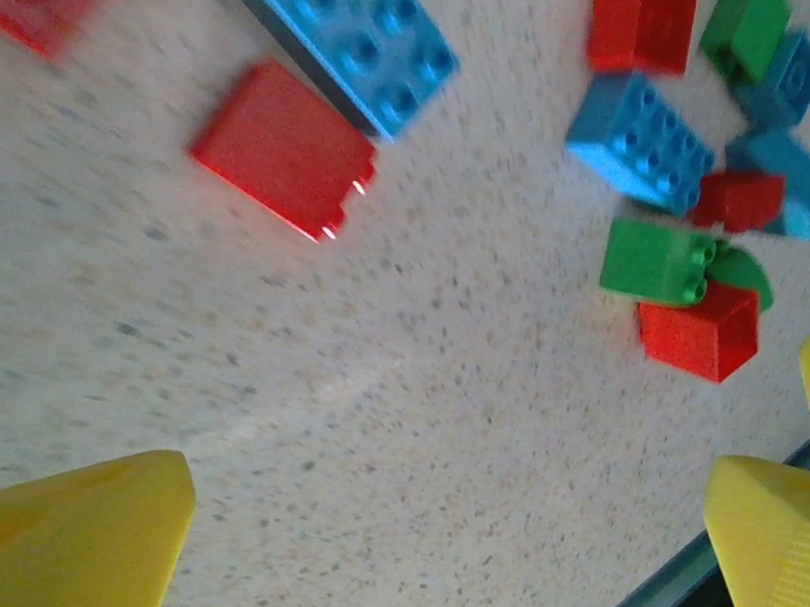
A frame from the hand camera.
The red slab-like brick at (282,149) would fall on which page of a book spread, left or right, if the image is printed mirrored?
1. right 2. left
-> 1
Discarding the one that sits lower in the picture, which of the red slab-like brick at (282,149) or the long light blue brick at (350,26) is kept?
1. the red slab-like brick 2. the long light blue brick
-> 2
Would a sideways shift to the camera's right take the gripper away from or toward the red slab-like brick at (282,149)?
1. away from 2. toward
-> 1
